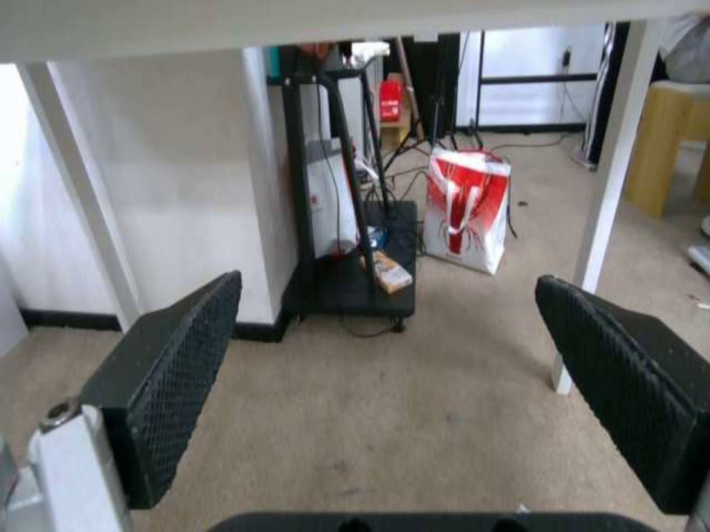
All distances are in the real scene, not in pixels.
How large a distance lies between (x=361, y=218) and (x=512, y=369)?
522 millimetres

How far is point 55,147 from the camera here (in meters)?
0.840

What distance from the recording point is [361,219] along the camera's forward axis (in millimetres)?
1047

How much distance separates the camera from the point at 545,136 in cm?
263.4

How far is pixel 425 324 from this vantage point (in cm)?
113.1

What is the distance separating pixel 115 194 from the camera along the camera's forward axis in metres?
0.998

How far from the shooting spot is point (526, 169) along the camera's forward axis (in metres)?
2.146

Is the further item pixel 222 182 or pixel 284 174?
pixel 284 174

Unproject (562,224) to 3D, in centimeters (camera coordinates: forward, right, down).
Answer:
(157.7, 91.0, -14.4)

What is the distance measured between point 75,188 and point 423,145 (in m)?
2.118

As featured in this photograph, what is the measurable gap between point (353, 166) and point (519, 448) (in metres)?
0.669

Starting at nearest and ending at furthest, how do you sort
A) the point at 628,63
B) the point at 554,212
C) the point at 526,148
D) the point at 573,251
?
the point at 628,63 → the point at 573,251 → the point at 554,212 → the point at 526,148

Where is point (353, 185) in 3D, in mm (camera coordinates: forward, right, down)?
(1020, -11, -176)

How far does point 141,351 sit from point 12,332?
1.557m

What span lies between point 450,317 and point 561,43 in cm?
221.4

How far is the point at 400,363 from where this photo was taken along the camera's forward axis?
3.319 feet

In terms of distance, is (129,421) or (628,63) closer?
(129,421)

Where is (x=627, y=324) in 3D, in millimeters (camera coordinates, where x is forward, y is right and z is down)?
(88, 67, 10)

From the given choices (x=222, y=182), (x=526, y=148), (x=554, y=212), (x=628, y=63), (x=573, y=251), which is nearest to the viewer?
(x=628, y=63)

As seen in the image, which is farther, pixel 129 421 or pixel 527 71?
pixel 527 71

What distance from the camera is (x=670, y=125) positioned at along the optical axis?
1.487 meters

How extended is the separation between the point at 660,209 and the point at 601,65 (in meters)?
0.742

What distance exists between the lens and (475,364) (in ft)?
3.250
